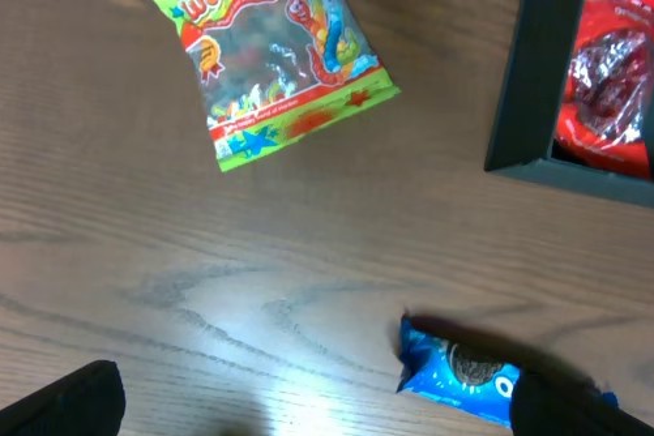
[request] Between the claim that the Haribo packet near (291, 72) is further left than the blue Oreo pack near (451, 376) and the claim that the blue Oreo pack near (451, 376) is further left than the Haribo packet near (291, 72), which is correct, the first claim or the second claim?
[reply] the first claim
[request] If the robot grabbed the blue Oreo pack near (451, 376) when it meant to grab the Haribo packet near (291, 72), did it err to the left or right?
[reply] right
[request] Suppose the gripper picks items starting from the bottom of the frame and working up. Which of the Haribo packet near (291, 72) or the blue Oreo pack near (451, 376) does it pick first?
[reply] the blue Oreo pack
